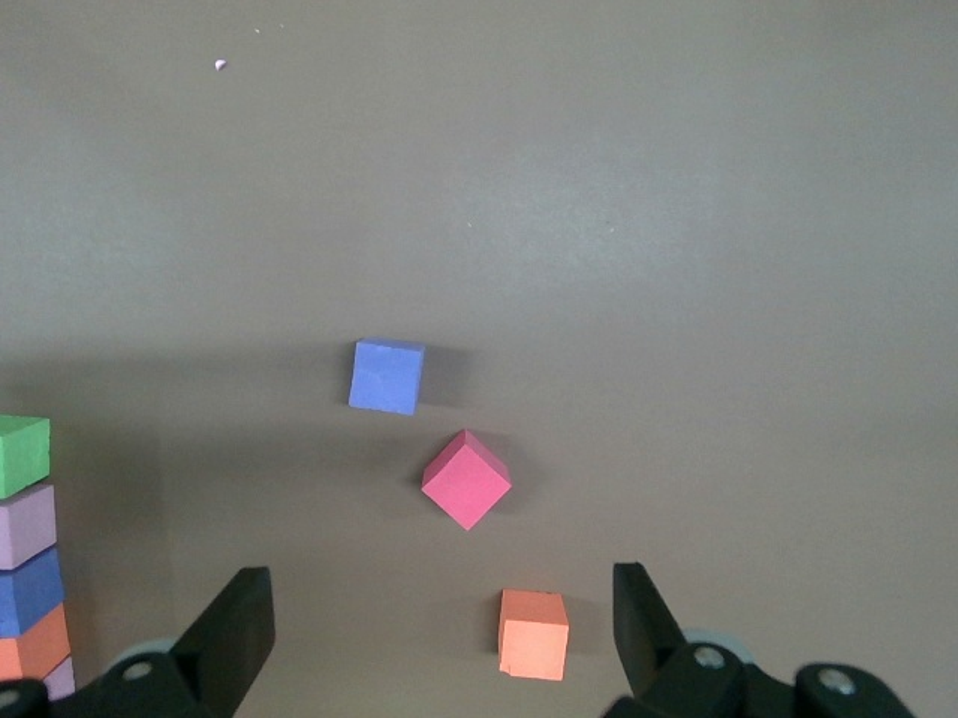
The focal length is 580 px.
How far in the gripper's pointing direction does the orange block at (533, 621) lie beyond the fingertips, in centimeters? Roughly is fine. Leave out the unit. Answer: 37
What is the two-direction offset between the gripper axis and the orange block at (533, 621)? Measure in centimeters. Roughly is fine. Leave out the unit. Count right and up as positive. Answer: +6, -23
